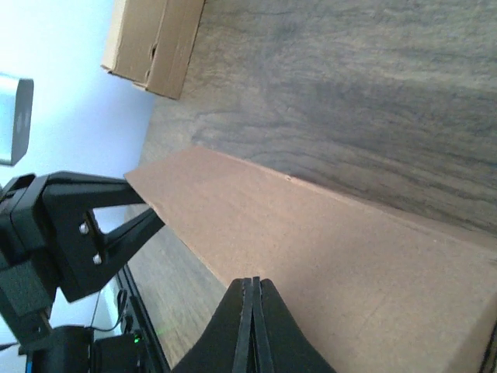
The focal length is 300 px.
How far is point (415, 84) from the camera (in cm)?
18.4
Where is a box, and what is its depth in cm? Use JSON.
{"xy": [152, 33], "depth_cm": 43.0}
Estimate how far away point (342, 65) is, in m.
0.230
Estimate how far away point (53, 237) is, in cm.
15.9
